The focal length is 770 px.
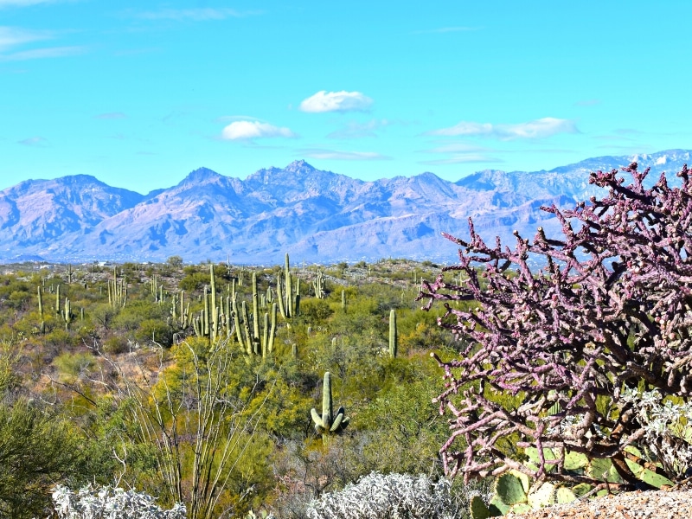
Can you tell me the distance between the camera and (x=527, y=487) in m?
5.06

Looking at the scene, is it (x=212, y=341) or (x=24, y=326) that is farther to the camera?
(x=24, y=326)

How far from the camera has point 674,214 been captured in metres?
4.26

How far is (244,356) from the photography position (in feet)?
91.4

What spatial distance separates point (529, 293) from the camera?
4121 millimetres

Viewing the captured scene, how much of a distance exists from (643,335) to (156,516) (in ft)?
11.6

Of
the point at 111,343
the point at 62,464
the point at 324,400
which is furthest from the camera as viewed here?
the point at 111,343

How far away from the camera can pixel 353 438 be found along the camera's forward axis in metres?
18.5

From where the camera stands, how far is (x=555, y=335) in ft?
13.0

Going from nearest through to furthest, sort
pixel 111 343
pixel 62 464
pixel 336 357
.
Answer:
1. pixel 62 464
2. pixel 336 357
3. pixel 111 343

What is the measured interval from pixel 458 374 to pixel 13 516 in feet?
34.4

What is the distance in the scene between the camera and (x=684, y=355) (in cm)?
416

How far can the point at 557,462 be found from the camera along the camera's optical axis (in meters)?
4.28

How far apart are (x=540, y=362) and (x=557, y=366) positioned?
1.01m

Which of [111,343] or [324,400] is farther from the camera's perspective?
[111,343]

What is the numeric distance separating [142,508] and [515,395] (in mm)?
2913

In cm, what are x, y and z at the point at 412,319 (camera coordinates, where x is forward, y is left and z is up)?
(3638, -311, -283)

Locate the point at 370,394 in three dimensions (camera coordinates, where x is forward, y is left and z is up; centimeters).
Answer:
(2542, -81, -442)

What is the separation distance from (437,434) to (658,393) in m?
11.7

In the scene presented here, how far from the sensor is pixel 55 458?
1077 centimetres

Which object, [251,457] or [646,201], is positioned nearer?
[646,201]

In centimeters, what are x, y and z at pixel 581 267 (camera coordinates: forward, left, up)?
(427, -130, -5)

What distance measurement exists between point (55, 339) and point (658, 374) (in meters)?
37.7
